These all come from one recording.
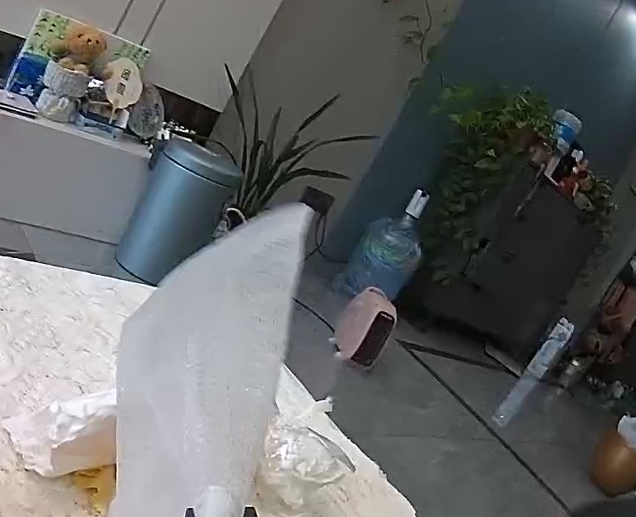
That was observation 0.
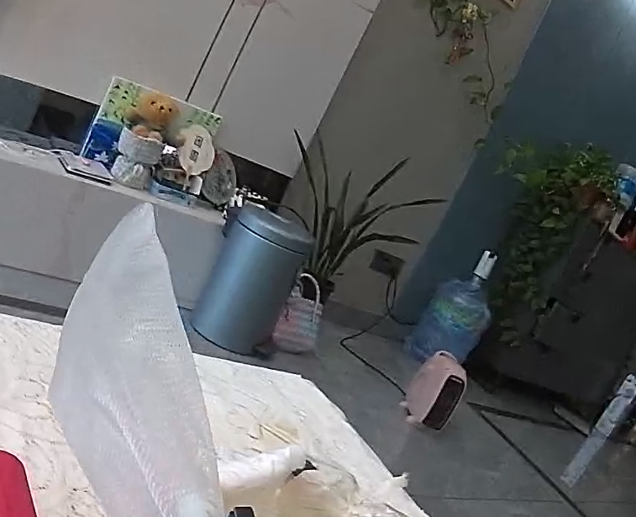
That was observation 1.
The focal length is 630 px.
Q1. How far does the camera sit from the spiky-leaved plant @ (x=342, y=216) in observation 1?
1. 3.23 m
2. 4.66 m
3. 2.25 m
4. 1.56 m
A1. 3.

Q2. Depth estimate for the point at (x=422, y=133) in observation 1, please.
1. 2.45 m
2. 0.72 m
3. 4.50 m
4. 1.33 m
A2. 1.

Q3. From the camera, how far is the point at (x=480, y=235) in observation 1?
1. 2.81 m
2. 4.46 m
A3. 1.

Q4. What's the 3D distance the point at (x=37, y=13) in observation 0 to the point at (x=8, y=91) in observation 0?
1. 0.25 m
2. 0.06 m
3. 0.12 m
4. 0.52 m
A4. 1.

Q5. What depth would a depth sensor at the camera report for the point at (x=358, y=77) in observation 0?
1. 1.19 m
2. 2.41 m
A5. 2.

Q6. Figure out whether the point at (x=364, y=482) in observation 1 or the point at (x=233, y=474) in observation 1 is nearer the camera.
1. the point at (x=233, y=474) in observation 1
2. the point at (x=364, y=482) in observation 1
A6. 1.

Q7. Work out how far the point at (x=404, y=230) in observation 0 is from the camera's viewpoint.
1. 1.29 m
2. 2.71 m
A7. 2.

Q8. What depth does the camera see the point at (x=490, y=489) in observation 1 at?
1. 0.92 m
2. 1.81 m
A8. 2.

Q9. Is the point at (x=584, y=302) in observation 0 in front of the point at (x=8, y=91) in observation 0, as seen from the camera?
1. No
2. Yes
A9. 1.

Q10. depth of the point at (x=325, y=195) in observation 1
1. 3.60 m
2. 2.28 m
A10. 2.

